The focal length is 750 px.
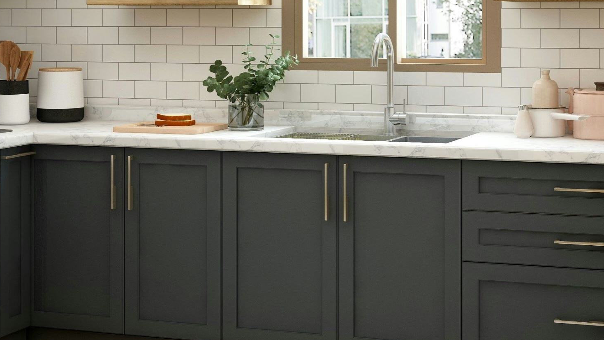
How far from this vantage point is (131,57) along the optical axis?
401 centimetres

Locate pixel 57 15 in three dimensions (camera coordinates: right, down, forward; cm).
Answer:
(-132, -84, 410)

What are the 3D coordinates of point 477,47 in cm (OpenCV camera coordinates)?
(191, -133, 821)

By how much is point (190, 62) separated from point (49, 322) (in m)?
1.46

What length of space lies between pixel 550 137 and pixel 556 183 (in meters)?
0.46

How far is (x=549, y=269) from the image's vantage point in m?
2.78

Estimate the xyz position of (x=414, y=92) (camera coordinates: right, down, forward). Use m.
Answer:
(0.54, -0.37, 3.64)

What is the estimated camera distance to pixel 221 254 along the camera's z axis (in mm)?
3178

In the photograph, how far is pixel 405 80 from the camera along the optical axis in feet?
12.0

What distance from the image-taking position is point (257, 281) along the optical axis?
10.4ft

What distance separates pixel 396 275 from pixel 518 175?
0.61 meters

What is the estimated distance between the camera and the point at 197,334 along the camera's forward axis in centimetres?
324

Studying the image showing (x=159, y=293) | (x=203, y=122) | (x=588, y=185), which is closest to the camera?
(x=588, y=185)

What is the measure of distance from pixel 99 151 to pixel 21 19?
132 centimetres

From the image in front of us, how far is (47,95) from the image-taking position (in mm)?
3834

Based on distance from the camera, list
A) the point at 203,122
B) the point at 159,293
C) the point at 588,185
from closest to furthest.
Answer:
1. the point at 588,185
2. the point at 159,293
3. the point at 203,122

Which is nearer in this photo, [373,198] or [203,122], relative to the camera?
[373,198]

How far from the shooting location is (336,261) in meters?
3.04

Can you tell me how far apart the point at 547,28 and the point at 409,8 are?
5104mm

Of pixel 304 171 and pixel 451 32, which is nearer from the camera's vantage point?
pixel 304 171

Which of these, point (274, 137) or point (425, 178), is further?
point (274, 137)

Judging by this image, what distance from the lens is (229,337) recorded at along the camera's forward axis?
3207 millimetres

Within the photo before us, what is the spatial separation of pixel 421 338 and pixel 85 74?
7.61ft
